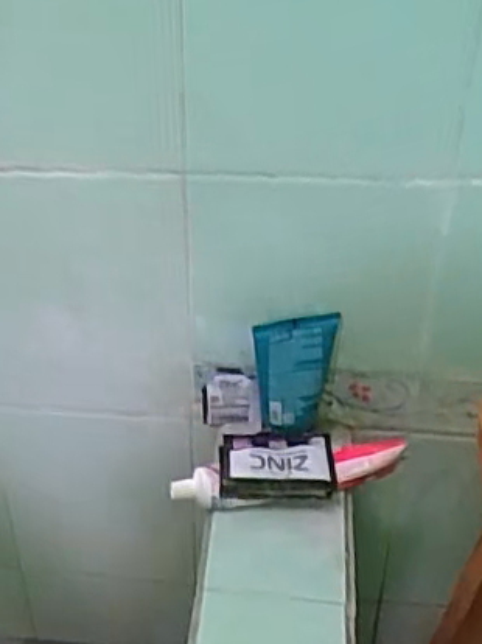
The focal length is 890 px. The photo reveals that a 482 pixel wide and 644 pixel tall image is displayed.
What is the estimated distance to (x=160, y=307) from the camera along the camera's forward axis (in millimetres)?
776

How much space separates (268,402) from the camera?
76.6 centimetres

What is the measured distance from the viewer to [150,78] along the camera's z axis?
34.11 inches

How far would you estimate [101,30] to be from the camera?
0.77m

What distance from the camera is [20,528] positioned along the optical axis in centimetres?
98.8

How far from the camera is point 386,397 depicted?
2.617 feet

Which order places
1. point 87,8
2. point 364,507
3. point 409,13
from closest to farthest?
1. point 409,13
2. point 87,8
3. point 364,507

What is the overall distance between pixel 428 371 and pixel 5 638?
0.65 m

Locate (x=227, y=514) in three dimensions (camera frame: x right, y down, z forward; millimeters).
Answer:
(-11, 158, 727)

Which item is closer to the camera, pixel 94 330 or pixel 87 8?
pixel 87 8

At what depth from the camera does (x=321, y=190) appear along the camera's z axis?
0.68 m

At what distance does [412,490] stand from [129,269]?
35.8 centimetres

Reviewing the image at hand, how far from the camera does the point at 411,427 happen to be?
81.5 centimetres

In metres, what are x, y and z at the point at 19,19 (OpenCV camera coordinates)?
(-0.200, -0.272, 0.807)

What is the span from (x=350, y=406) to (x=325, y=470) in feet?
0.30

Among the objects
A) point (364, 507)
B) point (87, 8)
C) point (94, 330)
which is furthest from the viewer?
point (364, 507)

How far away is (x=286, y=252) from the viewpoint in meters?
0.72

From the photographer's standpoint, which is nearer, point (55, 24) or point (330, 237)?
point (330, 237)

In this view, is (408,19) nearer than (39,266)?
Yes

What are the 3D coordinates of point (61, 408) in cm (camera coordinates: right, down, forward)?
(-17.4, 8.4, 85.2)

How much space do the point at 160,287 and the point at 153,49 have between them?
0.678 feet

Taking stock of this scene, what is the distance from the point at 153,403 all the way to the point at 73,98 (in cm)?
35.8

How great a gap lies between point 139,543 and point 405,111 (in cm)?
52.6
